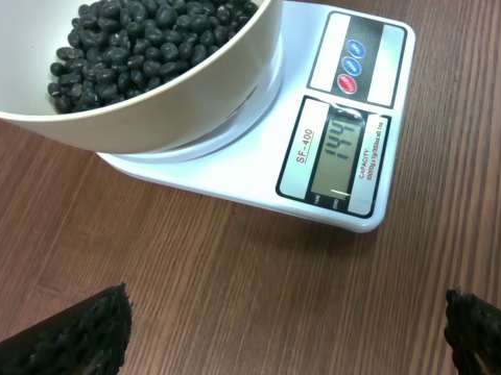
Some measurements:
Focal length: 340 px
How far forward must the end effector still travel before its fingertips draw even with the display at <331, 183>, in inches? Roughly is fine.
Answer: approx. 4 in
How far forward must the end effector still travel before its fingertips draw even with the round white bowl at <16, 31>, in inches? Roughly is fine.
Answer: approx. 5 in
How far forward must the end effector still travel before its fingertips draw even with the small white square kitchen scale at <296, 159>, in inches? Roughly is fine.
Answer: approx. 5 in
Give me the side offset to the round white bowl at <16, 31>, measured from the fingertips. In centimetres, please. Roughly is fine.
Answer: left 16 cm
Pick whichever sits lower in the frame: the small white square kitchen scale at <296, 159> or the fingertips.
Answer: the fingertips
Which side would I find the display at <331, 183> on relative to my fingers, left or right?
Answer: right
